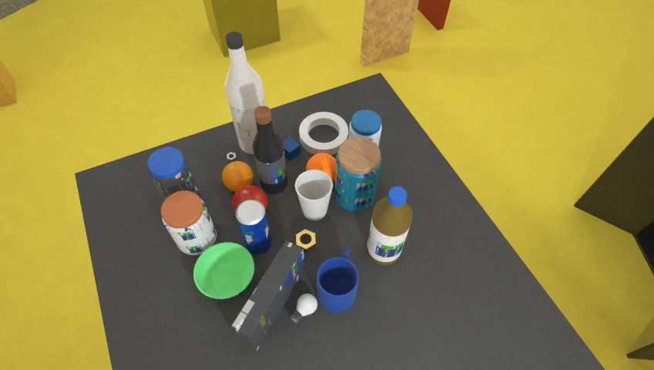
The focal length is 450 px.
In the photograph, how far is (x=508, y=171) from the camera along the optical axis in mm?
2059

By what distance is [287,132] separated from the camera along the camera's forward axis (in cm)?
108.2

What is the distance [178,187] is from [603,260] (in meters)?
1.725

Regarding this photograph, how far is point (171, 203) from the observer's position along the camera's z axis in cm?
82.5

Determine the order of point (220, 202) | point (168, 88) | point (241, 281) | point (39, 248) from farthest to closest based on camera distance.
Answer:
point (168, 88) → point (39, 248) → point (220, 202) → point (241, 281)

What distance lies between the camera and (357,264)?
896 millimetres

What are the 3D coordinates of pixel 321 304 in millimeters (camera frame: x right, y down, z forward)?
(-11, 227, 851)

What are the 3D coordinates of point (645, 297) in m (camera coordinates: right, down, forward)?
(1.230, 0.436, 1.735)

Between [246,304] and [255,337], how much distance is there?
5.7cm

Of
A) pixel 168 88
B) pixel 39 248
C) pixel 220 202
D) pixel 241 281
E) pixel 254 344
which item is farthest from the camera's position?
pixel 168 88

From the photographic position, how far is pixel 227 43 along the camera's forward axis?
2.674 feet

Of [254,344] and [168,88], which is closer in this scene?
[254,344]

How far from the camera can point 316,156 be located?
3.165 ft

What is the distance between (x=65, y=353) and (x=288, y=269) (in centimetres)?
127.4

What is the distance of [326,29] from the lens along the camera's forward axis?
8.544 ft

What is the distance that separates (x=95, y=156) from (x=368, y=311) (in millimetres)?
1740

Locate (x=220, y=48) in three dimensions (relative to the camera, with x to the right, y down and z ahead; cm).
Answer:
(-57.9, -74.8, 245.7)

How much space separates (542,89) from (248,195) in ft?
6.554

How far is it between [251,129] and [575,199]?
1622 millimetres

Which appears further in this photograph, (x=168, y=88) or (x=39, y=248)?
(x=168, y=88)

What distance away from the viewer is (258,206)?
81.3cm

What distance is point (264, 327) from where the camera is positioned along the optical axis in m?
0.788

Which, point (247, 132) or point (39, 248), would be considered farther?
point (39, 248)
